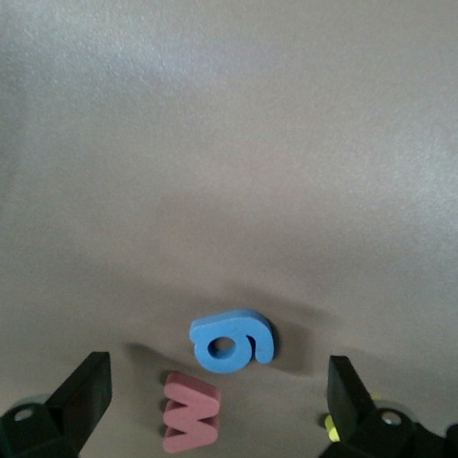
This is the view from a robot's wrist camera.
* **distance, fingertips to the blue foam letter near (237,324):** 3.0 centimetres
